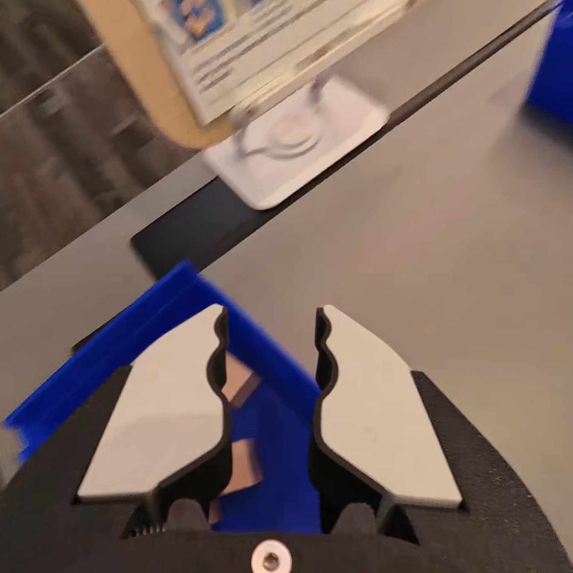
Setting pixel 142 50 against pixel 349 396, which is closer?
pixel 349 396

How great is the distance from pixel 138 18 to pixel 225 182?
0.225m

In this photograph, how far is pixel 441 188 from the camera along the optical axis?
0.425 m

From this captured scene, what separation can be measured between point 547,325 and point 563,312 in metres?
0.021

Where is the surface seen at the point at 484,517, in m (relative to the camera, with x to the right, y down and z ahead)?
(0.035, 0.041, 0.056)

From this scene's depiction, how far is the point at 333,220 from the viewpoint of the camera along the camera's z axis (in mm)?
430

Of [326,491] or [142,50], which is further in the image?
[142,50]

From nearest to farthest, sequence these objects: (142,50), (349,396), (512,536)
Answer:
(512,536)
(349,396)
(142,50)

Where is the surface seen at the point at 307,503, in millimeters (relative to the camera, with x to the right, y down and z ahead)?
(19, 200, 282)

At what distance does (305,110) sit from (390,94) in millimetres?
121

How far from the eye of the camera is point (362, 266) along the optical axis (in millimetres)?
392

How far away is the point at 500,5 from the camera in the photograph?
0.561 meters

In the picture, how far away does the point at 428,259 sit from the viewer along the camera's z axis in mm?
383

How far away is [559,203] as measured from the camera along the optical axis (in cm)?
38.8

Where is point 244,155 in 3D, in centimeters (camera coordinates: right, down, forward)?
(-6.2, -18.1, 50.1)

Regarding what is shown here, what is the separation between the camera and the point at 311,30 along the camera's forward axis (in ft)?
1.099

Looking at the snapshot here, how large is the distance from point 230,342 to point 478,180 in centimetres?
34.8

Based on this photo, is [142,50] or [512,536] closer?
[512,536]

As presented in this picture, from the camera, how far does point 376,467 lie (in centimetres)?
6.4

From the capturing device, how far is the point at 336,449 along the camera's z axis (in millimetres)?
67

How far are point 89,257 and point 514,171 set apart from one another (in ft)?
1.810

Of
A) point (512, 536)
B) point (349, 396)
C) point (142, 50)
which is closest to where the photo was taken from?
point (512, 536)

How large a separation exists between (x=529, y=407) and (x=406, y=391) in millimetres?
294
